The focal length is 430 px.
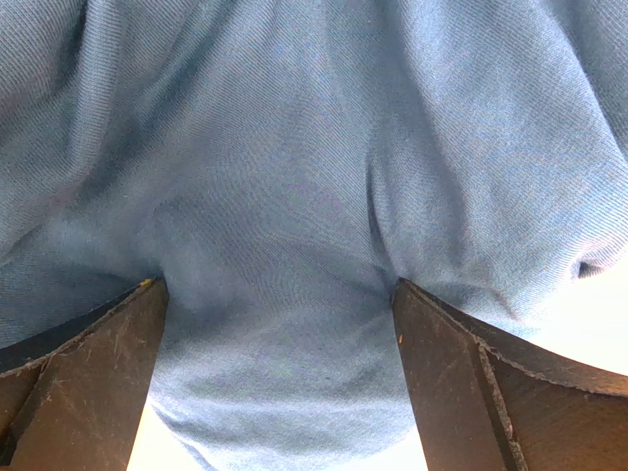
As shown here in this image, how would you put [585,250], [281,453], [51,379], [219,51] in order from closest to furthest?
[51,379] → [219,51] → [585,250] → [281,453]

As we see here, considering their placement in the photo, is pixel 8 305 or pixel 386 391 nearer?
pixel 8 305

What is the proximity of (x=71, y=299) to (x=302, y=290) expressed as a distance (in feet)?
0.247

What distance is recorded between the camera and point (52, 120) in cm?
11.3

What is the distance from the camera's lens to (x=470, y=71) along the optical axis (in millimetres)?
125

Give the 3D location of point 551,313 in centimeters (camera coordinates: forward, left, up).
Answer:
(15.1, -8.1, -2.7)

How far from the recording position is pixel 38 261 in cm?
12.7

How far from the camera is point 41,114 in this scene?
111 mm

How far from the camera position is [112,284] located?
13.5cm

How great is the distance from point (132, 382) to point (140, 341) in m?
0.012

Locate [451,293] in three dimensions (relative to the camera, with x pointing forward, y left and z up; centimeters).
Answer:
(14.7, -4.6, -2.0)

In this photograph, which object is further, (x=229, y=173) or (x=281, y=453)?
(x=281, y=453)

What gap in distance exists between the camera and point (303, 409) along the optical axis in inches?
6.18

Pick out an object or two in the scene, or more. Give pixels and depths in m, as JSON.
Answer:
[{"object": "blue shirt", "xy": [271, 176], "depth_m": 0.129}]

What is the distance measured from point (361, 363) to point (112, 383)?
3.37 inches

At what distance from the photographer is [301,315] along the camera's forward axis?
14.4 centimetres

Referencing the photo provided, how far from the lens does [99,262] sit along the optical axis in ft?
0.431

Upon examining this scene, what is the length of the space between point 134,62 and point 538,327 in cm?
15.6
